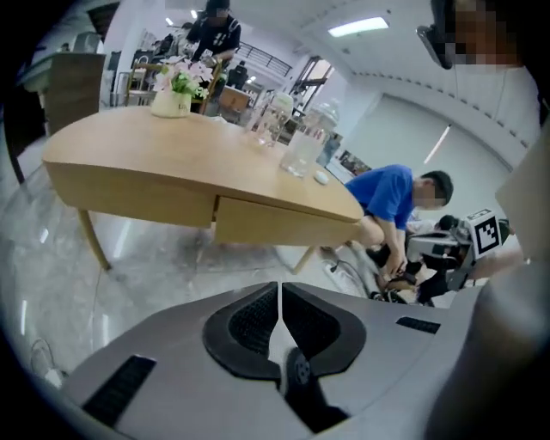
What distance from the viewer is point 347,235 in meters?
0.367

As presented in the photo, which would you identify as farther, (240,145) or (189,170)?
(240,145)

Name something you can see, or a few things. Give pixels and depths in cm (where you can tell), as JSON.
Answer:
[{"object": "vase", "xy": [173, 102]}, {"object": "drawer", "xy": [275, 226], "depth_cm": 24.2}, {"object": "coffee table", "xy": [173, 164], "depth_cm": 14.1}]

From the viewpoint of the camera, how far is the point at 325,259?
2.703 ft

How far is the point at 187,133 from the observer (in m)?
0.229

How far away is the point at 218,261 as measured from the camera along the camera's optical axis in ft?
1.700

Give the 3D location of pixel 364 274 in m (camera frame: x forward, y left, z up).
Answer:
(0.916, -0.715, -0.462)

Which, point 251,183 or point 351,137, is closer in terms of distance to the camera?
point 251,183

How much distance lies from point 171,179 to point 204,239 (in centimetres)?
49.5

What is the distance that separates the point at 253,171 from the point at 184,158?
0.389ft

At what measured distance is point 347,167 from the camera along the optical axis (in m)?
2.785

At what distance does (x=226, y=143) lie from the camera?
27.6 cm

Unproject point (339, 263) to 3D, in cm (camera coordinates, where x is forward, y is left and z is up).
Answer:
(85.8, -44.1, -32.0)

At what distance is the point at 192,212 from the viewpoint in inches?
6.98

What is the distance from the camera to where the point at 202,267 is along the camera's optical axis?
1.530 ft

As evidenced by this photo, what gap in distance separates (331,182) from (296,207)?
31.6 centimetres

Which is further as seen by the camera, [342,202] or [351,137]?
[351,137]

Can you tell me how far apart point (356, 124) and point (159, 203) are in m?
3.770
